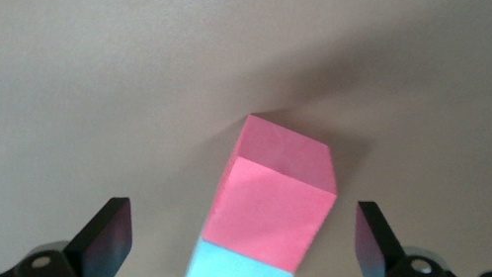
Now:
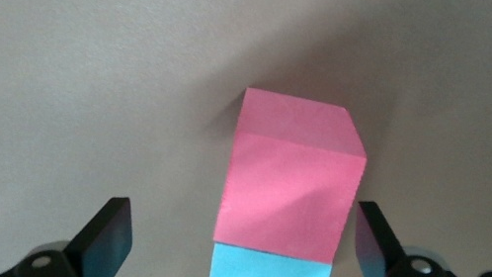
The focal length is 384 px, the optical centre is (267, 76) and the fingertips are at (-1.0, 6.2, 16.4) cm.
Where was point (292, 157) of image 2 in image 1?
[276, 185]
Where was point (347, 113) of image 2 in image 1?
[328, 150]
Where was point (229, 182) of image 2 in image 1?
[222, 195]
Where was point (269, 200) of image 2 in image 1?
[252, 215]
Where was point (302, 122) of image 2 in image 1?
[290, 154]
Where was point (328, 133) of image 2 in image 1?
[309, 167]
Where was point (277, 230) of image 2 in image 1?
[254, 241]
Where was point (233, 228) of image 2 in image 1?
[219, 232]
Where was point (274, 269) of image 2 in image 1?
[246, 271]
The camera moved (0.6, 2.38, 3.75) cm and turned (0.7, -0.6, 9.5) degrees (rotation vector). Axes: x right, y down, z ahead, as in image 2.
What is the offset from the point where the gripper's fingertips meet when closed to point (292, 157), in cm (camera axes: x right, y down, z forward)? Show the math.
Match in image 1: (276, 185)
Lens distortion: small
Corrected for the turn = (276, 185) rotated by (-0.7, 0.6, -9.5) degrees = (298, 187)
Disparity in y = 187 - 157 = 30 px
Pixels from centre = 187 - 76 = 111 px
Depth = (focal length * move down - pixels from centre * move ahead) / disparity = (384 * 2.38 - 111 * 3.75) / 30 = (913.92 - 416.25) / 30 = 497.67 / 30 = 16.6 cm
Right of the camera = (x - centre x) * depth / focal length = (292 - 267) * 16.6 / 384 = 1.1 cm
Down from the camera = (y - centre y) * depth / focal length = (157 - 76) * 16.6 / 384 = 3.5 cm
From the fingertips = (right, down, depth) - fingertips = (1.1, 3.5, 16.6) - (-1.0, 6.2, 16.4) = (2.1, -2.7, 0.2) cm
Would the fingertips close on that exact spot? no
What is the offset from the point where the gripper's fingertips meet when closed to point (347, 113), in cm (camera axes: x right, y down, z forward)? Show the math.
Match in image 1: (328, 150)
Lens distortion: small
Corrected for the turn = (328, 150) rotated by (-0.7, 0.6, -9.5) degrees = (344, 144)
Disparity in y = 144 - 113 = 31 px
Pixels from centre = 144 - 76 = 68 px
Depth = (focal length * move down - pixels from centre * move ahead) / disparity = (384 * 2.38 - 68 * 3.75) / 31 = (913.92 - 255) / 31 = 658.92 / 31 = 21.3 cm
Right of the camera = (x - centre x) * depth / focal length = (347 - 267) * 21.3 / 384 = 4.4 cm
Down from the camera = (y - centre y) * depth / focal length = (113 - 76) * 21.3 / 384 = 2.1 cm
From the fingertips = (right, down, depth) - fingertips = (4.4, 2.1, 21.3) - (-1.0, 6.2, 16.4) = (5.4, -4.1, 4.9) cm
Would the fingertips close on that exact spot? no
